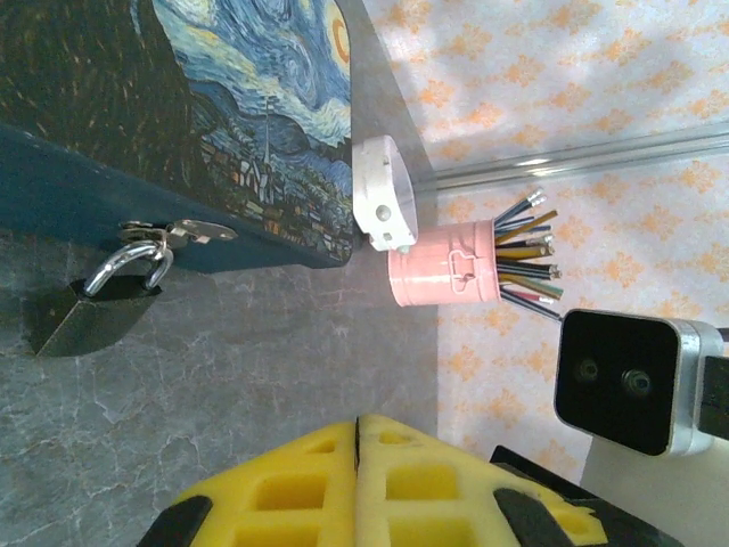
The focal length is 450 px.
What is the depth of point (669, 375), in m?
0.13
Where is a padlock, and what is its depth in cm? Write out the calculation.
Position in the image: (87, 318)
Endpoints: (32, 347), (172, 263)
Apparent size = sqrt((172 - 32)**2 + (347 - 263)**2) = 163 px
Actual size ~ 5.2 cm
Distance from the camera = focal length * actual size / apparent size = 450 * 5.2 / 163 = 14.4 cm
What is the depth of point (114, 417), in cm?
16.9
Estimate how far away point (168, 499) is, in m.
0.19
